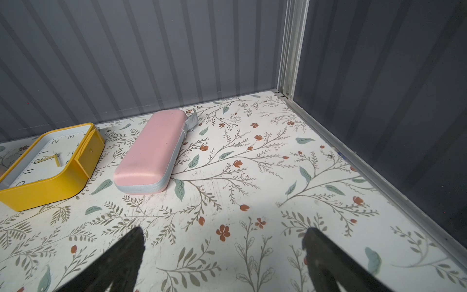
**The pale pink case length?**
172 mm.

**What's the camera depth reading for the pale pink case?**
224 mm.

